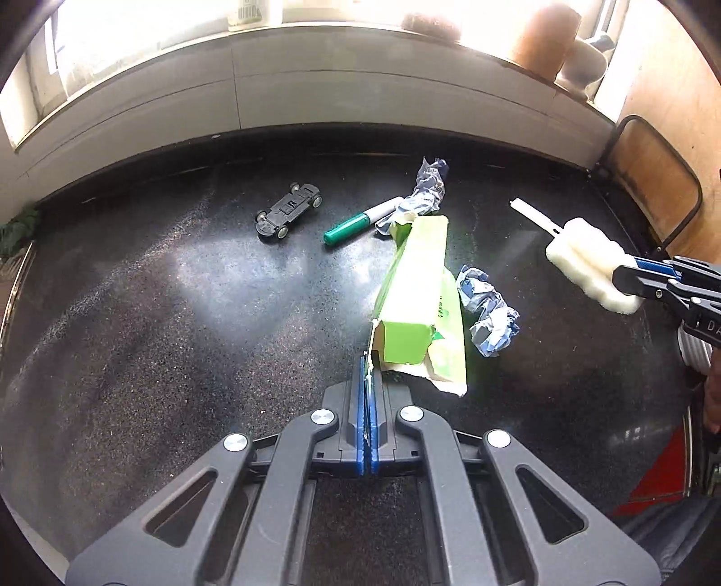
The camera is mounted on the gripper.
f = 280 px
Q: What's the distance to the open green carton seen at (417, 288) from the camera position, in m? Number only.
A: 0.117
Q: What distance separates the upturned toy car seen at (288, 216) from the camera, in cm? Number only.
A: 25.2
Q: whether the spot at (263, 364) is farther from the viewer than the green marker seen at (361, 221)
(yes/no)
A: No
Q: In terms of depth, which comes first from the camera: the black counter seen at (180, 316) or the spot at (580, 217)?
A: black counter seen at (180, 316)
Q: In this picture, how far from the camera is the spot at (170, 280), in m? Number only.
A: 0.215
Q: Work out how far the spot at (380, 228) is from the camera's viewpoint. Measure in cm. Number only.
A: 26.2
